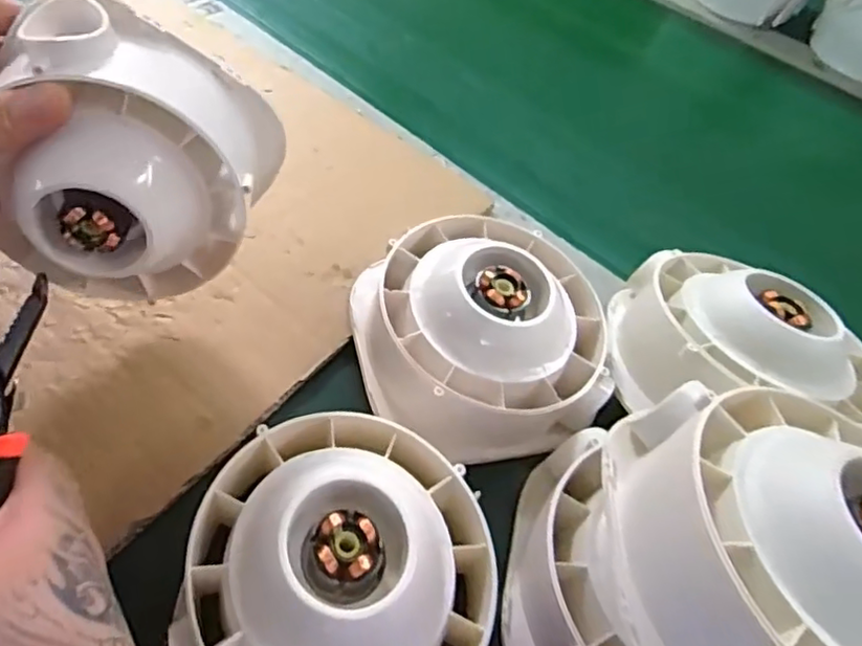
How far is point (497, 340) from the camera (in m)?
0.339
